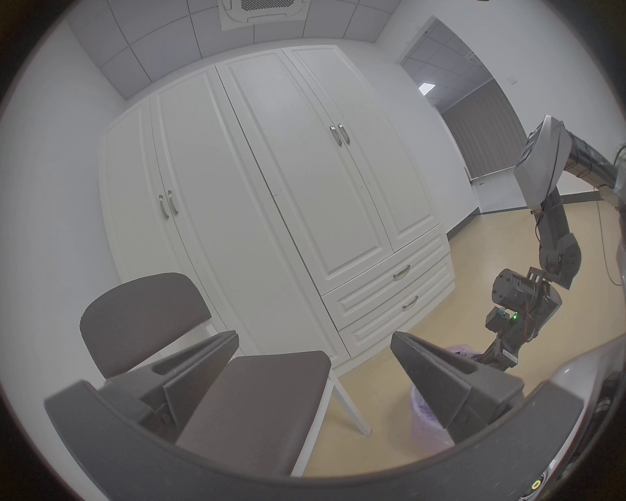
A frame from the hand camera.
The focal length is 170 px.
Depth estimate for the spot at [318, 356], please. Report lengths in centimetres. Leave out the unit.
35.8
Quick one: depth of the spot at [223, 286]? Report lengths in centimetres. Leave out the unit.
59.9
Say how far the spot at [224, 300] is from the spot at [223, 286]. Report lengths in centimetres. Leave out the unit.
5.6
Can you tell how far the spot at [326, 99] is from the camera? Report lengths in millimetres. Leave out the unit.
663
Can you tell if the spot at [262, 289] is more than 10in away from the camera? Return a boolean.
True
